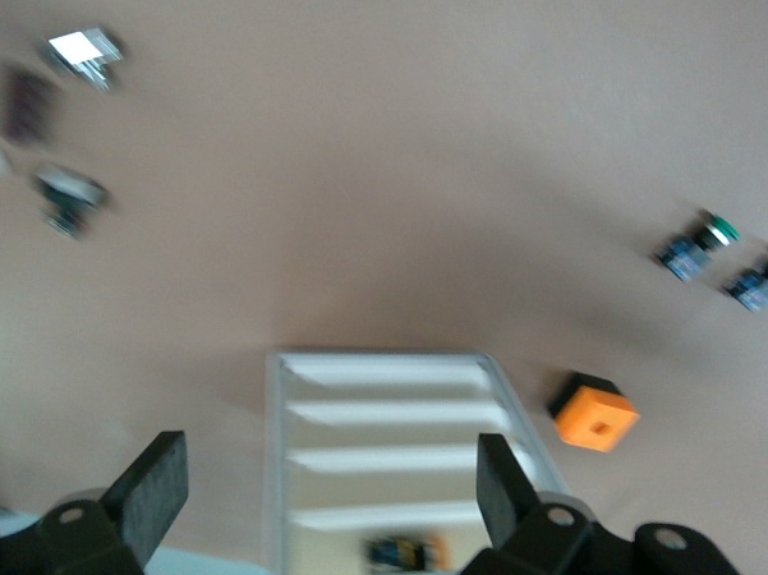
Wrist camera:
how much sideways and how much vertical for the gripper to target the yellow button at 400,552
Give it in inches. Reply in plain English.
The planar move that aligns the end effector with the yellow button at 400,552 is 1.7 inches to the right and 8.6 inches down.

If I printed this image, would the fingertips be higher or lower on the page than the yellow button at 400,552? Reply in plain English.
In the image, the fingertips appear higher than the yellow button at 400,552.

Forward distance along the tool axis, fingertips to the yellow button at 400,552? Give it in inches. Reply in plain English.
Looking down the gripper's axis, the fingertips are behind the yellow button at 400,552 by 10.6 inches.

